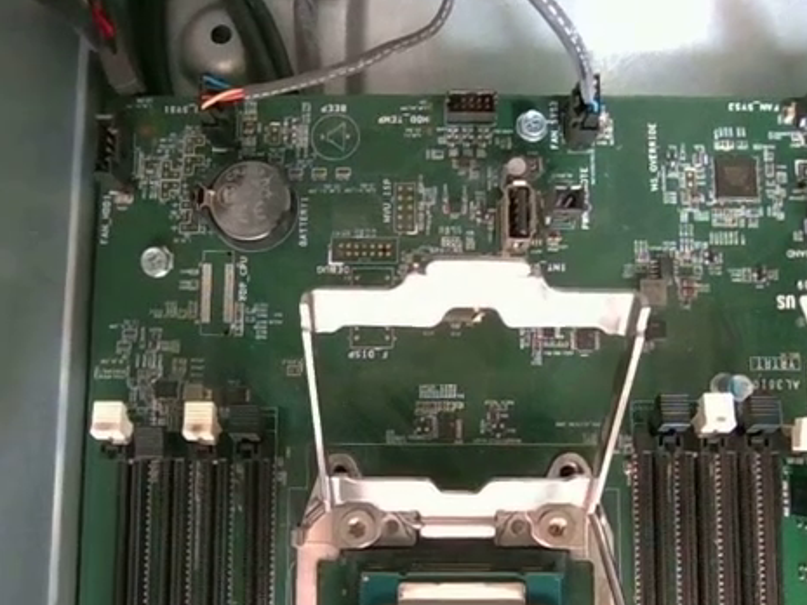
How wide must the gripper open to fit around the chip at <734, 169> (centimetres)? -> 1.1 cm.
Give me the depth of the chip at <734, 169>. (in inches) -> 6.8 in.
